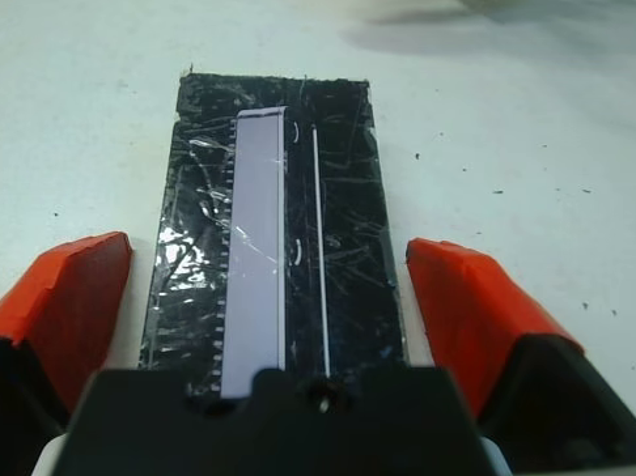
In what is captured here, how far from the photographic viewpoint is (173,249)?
101 mm

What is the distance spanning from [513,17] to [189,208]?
0.209 m

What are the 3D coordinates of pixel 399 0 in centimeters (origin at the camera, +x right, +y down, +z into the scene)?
(4.0, -11.8, 21.7)

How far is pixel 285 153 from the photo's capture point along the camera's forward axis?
124mm

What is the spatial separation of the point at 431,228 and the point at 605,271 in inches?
2.41

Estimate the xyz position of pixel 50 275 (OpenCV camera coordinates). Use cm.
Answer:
(-5.7, 0.8, 7.8)

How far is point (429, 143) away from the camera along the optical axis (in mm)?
164

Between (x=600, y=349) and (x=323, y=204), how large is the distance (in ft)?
0.317

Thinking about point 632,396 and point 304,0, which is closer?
point 632,396

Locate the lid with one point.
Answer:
(272, 233)

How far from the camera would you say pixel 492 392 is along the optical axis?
0.274 feet

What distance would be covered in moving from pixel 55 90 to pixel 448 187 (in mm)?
150

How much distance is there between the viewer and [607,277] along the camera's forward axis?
5.66 inches

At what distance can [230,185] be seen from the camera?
0.376 ft

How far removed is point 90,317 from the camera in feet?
0.295

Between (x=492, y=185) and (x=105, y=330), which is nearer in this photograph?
(x=105, y=330)

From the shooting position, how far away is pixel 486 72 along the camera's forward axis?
19.6 cm
